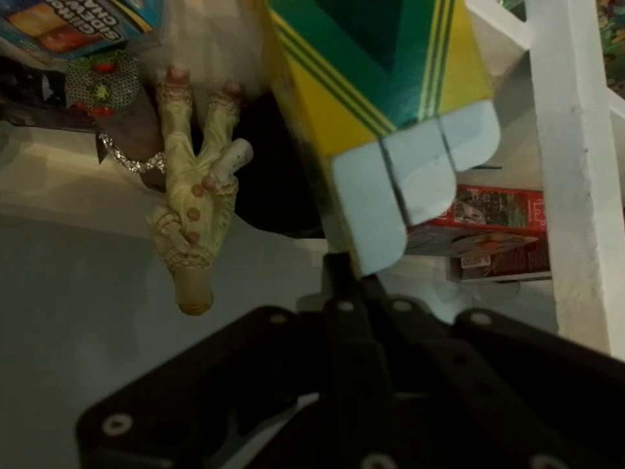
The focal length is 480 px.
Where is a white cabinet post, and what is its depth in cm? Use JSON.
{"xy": [579, 162], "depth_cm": 28.9}
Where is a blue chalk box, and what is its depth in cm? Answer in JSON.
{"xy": [65, 27], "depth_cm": 27.4}
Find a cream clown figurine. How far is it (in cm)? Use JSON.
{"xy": [198, 188], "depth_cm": 37.0}
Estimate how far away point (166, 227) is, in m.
0.354
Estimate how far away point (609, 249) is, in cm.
28.0
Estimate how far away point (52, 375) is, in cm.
48.7
